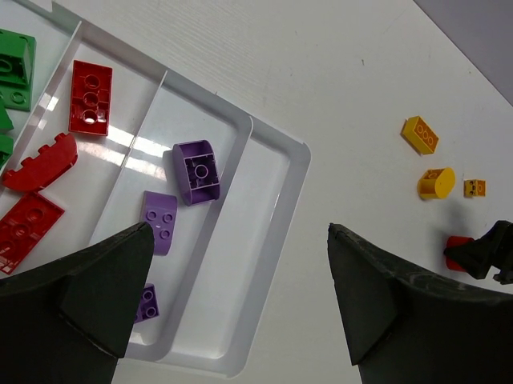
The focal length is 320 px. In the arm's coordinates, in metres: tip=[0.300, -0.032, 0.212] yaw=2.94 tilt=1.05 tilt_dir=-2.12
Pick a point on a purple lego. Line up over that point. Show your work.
Purple lego: at (193, 158)
Where the gripper would land: (147, 222)
Offset right in the image ≈ 0.031 m
Offset up in the image ≈ 0.062 m
Image right, in the arm's axes = (cos(yaw), sin(yaw)) = (cos(2.94), sin(2.94)) = (-0.980, 0.200)
Image up, in the arm's axes = (-sin(yaw), cos(yaw)) = (-0.200, -0.980)
Move = offset right · image right + offset up · image up = 0.031 · (-0.980, 0.200) + 0.062 · (-0.200, -0.980) = (-0.043, -0.055) m
Target = tip + move = (0.300, -0.032) + (-0.043, -0.055) = (0.257, -0.087) m
Distance to move = √((-0.043)² + (-0.055)²) = 0.070 m
Lined up to begin with (within 0.02 m)? 0.070 ≥ 0.02, so no
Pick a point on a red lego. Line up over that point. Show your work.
Red lego: at (91, 82)
Where the gripper would land: (147, 222)
Offset right in the image ≈ -0.058 m
Offset up in the image ≈ 0.129 m
Image right, in the arm's axes = (cos(yaw), sin(yaw)) = (cos(2.94), sin(2.94)) = (-0.980, 0.200)
Image up, in the arm's axes = (-sin(yaw), cos(yaw)) = (-0.200, -0.980)
Move = offset right · image right + offset up · image up = -0.058 · (-0.980, 0.200) + 0.129 · (-0.200, -0.980) = (0.031, -0.138) m
Target = tip + move = (0.300, -0.032) + (0.031, -0.138) = (0.331, -0.170) m
Distance to move = √(0.031² + (-0.138)²) = 0.141 m
Lined up to begin with (within 0.02 m)? 0.141 ≥ 0.02, so no
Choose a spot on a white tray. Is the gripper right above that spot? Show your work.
White tray: at (212, 279)
Where the gripper would land: (147, 222)
Offset right in the image ≈ 0.072 m
Offset up in the image ≈ -0.065 m
Image right, in the arm's axes = (cos(yaw), sin(yaw)) = (cos(2.94), sin(2.94)) = (-0.980, 0.200)
Image up, in the arm's axes = (-sin(yaw), cos(yaw)) = (-0.200, -0.980)
Move = offset right · image right + offset up · image up = 0.072 · (-0.980, 0.200) + (-0.065) · (-0.200, -0.980) = (-0.058, 0.078) m
Target = tip + move = (0.300, -0.032) + (-0.058, 0.078) = (0.242, 0.046) m
Distance to move = √((-0.058)² + 0.078²) = 0.097 m
Lined up (within 0.02 m)? 0.097 ≥ 0.02, so no
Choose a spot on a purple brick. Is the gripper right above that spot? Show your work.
Purple brick: at (148, 308)
Where the gripper would land: (147, 222)
Offset right in the image ≈ -0.002 m
Offset up in the image ≈ -0.081 m
Image right, in the arm's axes = (cos(yaw), sin(yaw)) = (cos(2.94), sin(2.94)) = (-0.980, 0.200)
Image up, in the arm's axes = (-sin(yaw), cos(yaw)) = (-0.200, -0.980)
Move = offset right · image right + offset up · image up = -0.002 · (-0.980, 0.200) + (-0.081) · (-0.200, -0.980) = (0.018, 0.079) m
Target = tip + move = (0.300, -0.032) + (0.018, 0.079) = (0.318, 0.047) m
Distance to move = √(0.018² + 0.079²) = 0.081 m
Lined up (within 0.02 m)? 0.081 ≥ 0.02, so no
